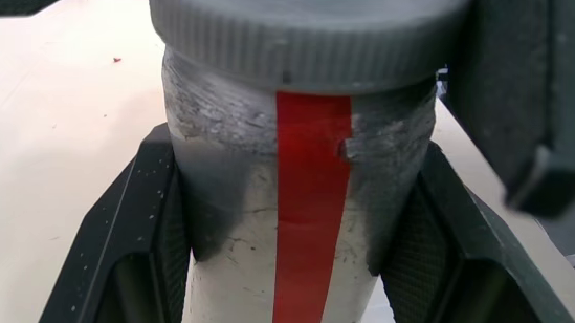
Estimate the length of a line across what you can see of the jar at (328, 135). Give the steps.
Actual size ~ 4.1 cm
Edges: (170, 135), (430, 135)
Apparent size = 430 - 170 = 260 px
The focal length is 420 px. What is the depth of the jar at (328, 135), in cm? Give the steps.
Depth = focal length * actual size / apparent size = 420 * 4.1 / 260 = 6.6 cm
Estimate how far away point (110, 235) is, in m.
0.059
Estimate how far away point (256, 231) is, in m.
0.064
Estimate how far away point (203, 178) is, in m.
0.064
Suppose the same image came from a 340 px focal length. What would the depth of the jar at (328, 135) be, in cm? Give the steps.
Depth = focal length * actual size / apparent size = 340 * 4.1 / 260 = 5.4 cm
